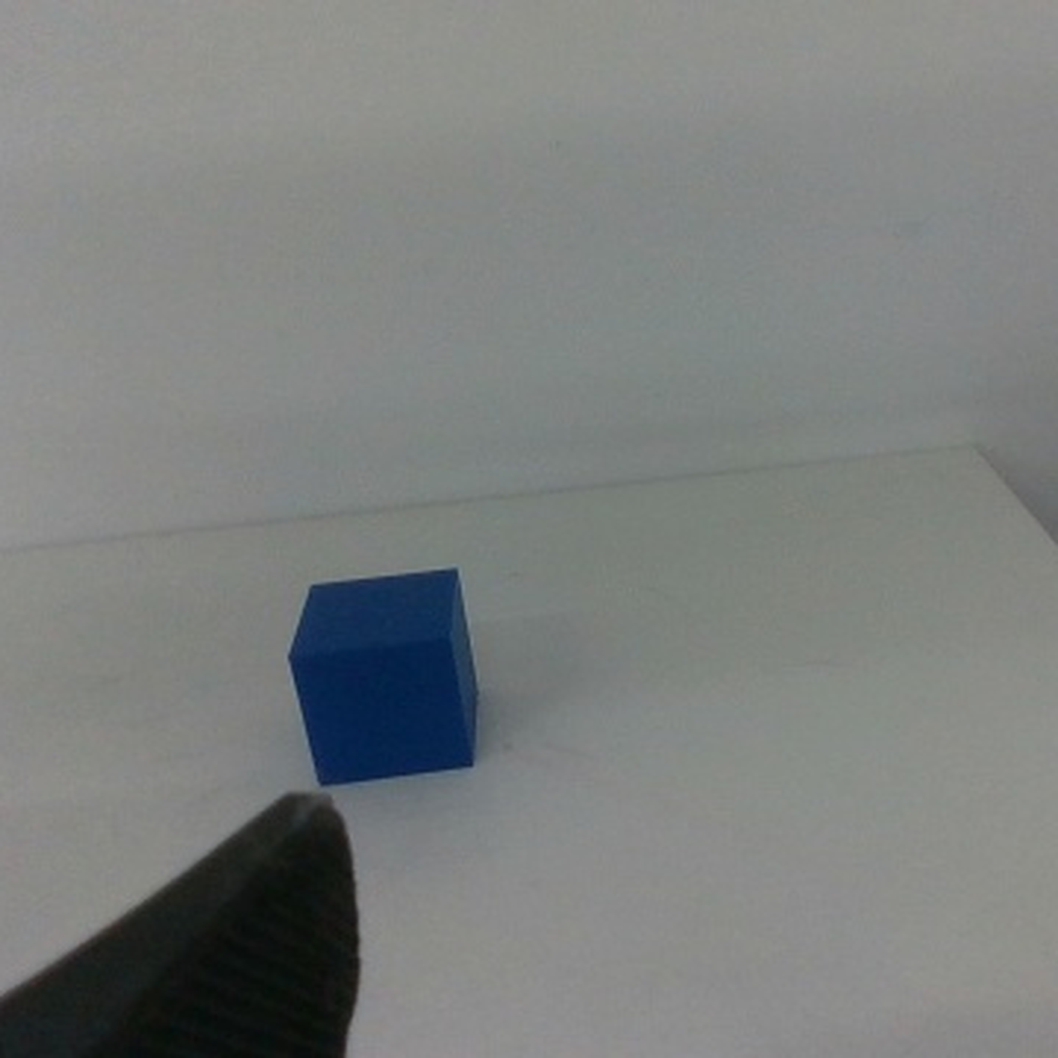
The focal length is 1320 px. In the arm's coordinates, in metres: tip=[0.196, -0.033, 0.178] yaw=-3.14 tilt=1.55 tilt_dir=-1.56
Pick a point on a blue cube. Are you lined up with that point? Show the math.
Blue cube: at (386, 677)
Where the gripper would land, going straight down: below the picture
Error right in the picture ≈ -0.116 m
Error up in the picture ≈ 0.285 m
Picture right, in the arm's axes = (cos(yaw), sin(yaw)) = (cos(-3.14), sin(-3.14)) = (-1.000, -0.002)
Picture up, in the arm's axes = (-sin(yaw), cos(yaw)) = (0.002, -1.000)
Move = error right × picture right + error up × picture up = -0.116 × (-1.000, -0.002) + 0.285 × (0.002, -1.000) = (0.117, -0.285) m
New position = tip + move = (0.196, -0.033) + (0.117, -0.285) = (0.313, -0.318) m
Length of the move = √(0.117² + (-0.285)²) = 0.308 m
Lined up (within 0.02 m)? 0.308 ≥ 0.02, so no
